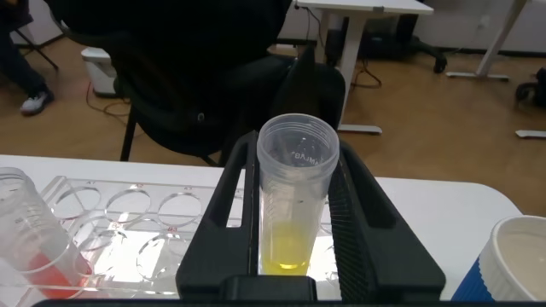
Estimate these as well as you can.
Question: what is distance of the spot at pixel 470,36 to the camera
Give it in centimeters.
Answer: Approximately 283.4 cm

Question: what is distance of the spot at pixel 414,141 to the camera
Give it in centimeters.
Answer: Approximately 163.5 cm

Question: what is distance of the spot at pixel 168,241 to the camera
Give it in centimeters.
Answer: Approximately 23.8 cm

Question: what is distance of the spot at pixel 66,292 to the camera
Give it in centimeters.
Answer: Approximately 18.4 cm

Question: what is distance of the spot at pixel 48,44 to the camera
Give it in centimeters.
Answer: Approximately 262.3 cm

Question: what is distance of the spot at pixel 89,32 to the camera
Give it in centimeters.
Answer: Approximately 54.7 cm

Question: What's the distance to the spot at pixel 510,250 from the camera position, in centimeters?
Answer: Approximately 15.9 cm

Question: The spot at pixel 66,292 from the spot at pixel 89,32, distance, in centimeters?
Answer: Approximately 54.6 cm

